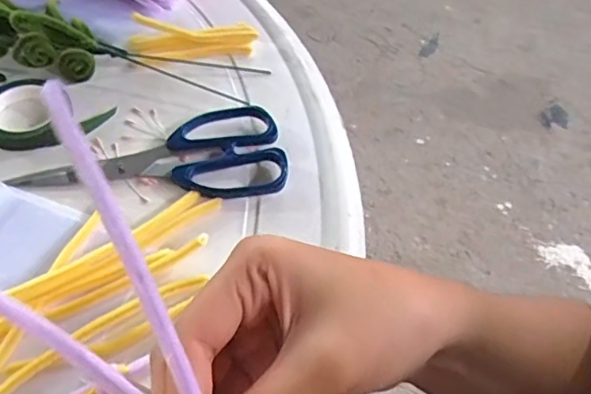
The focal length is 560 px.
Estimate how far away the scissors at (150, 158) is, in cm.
36.8
